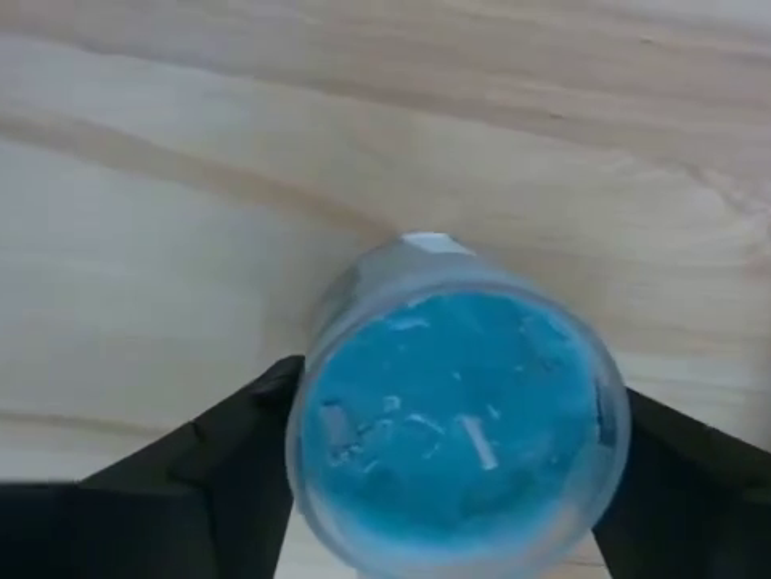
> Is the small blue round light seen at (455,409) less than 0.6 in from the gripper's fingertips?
No.
